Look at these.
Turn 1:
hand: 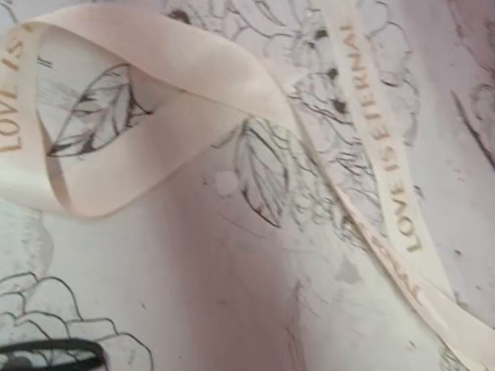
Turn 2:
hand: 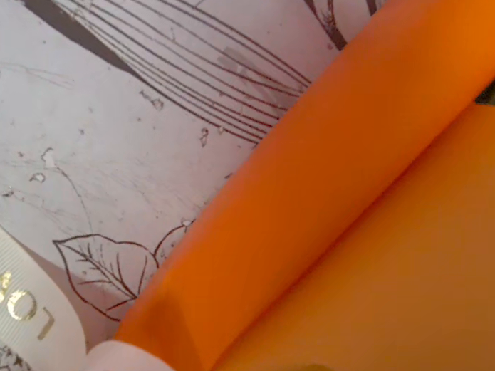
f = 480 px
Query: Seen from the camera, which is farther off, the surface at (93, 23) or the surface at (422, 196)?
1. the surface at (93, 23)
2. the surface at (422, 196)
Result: 1
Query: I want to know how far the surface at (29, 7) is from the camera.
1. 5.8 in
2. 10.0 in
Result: 1
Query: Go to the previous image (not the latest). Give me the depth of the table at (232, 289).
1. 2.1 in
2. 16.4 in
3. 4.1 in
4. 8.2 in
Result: 4
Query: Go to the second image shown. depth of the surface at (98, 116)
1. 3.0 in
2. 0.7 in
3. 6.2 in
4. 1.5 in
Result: 3
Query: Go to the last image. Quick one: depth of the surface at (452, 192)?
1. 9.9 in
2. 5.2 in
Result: 2
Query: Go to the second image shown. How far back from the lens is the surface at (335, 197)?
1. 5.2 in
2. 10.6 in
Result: 1
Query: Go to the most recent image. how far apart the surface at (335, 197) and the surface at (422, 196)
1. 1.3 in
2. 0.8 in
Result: 2
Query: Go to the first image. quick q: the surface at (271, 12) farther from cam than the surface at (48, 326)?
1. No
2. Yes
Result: 2
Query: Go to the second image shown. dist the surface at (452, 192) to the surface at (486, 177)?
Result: 0.3 in
